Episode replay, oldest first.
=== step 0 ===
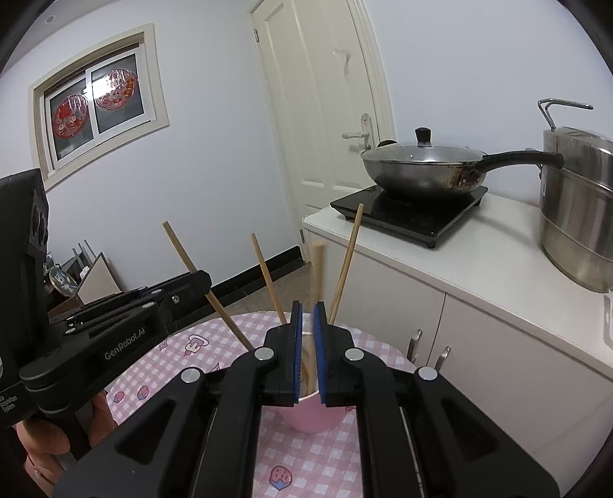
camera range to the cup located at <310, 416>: 18.7 centimetres
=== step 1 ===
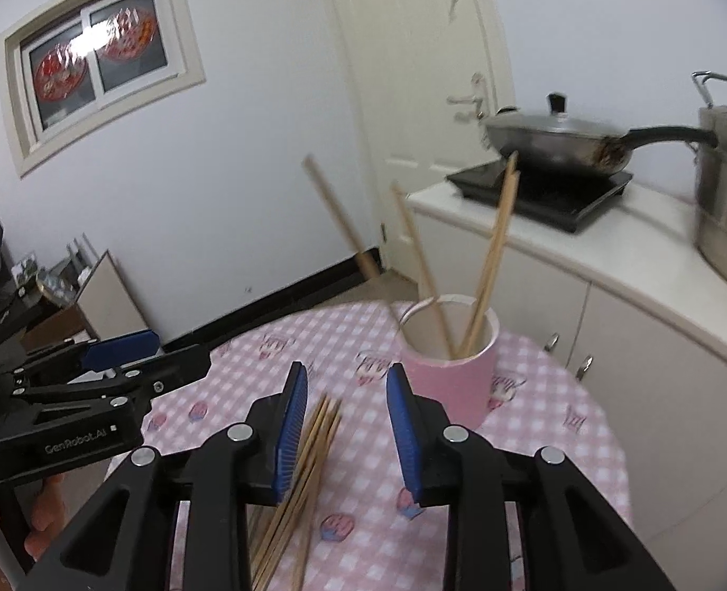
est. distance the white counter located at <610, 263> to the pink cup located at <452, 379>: 30.0 centimetres
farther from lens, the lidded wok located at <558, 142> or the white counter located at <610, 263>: the lidded wok
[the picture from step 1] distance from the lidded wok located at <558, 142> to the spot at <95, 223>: 171.6 centimetres
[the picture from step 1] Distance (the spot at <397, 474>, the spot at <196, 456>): 24.1 centimetres
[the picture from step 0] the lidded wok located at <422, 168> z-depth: 38.1 centimetres
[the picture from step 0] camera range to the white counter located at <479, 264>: 31.2 centimetres
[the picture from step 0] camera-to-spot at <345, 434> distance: 20.9 centimetres
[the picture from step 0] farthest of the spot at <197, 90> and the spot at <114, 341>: the spot at <197, 90>
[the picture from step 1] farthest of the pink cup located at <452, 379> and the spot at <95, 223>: the spot at <95, 223>
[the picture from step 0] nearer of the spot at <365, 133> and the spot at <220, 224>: the spot at <365, 133>
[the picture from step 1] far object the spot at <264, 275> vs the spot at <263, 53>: the spot at <264, 275>
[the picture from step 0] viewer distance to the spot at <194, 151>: 129.9 centimetres
